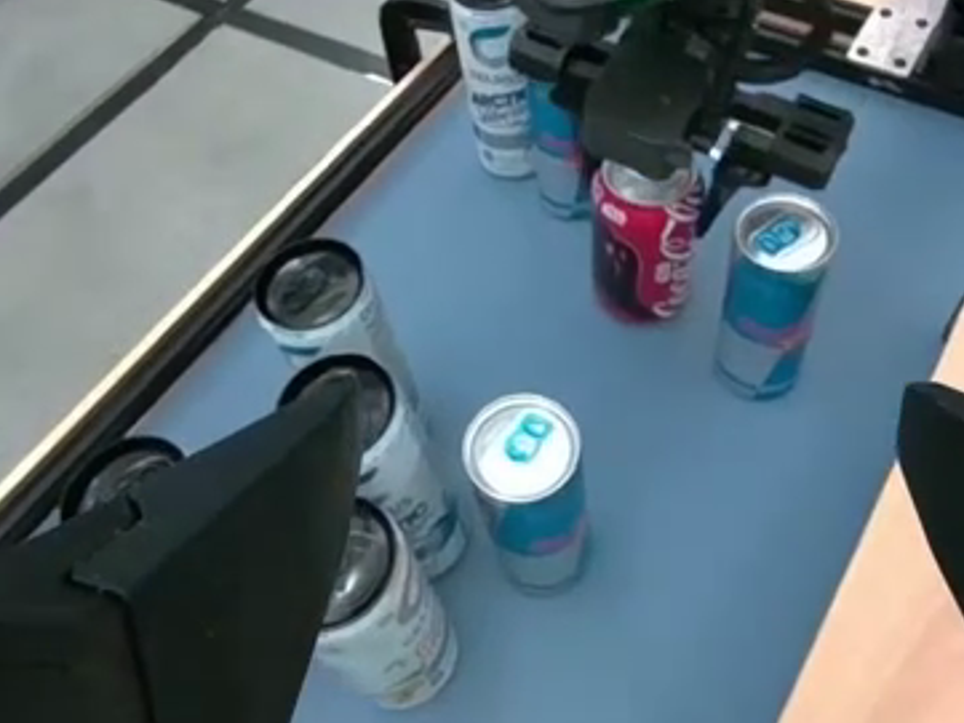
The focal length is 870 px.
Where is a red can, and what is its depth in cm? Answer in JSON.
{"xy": [644, 209], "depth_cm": 47.8}
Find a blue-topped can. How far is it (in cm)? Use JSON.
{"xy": [783, 233], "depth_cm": 44.4}
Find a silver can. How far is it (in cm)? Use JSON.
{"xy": [522, 436], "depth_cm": 38.3}
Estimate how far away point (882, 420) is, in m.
0.516
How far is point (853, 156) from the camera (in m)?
0.646
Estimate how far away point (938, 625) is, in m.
0.402
